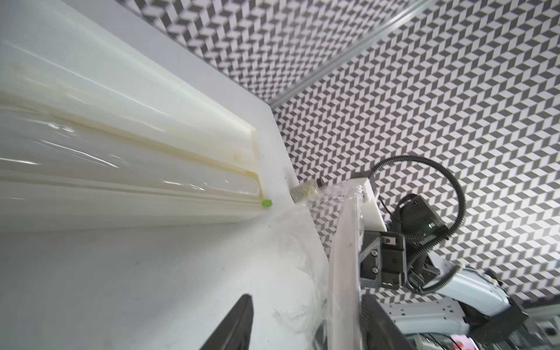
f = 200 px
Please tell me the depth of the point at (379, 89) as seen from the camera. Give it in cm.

Approximately 72.3 cm

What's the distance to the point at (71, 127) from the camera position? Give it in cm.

Approximately 21.0 cm

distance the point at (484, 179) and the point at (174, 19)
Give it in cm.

Approximately 95.6 cm

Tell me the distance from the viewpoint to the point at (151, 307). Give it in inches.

Approximately 9.1 in

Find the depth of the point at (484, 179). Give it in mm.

Approximately 619 mm

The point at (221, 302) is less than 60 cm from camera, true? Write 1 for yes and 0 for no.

1

